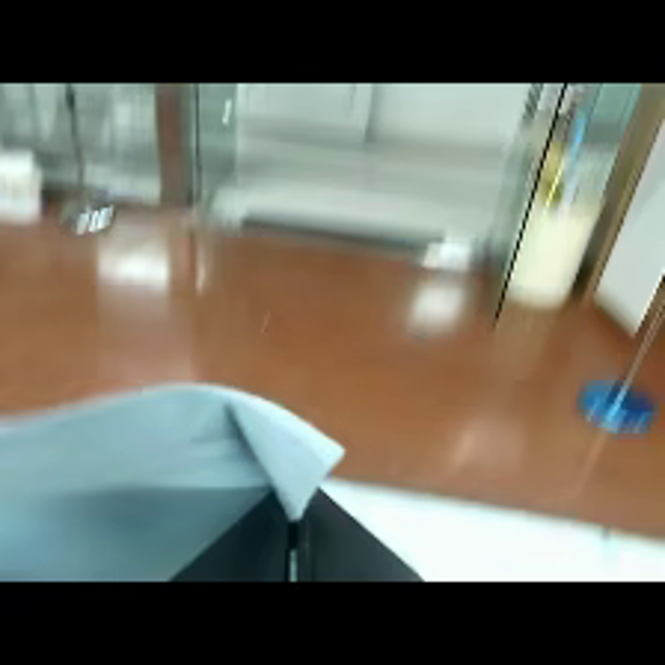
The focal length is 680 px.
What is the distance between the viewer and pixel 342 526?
6.26 inches

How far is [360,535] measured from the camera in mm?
156
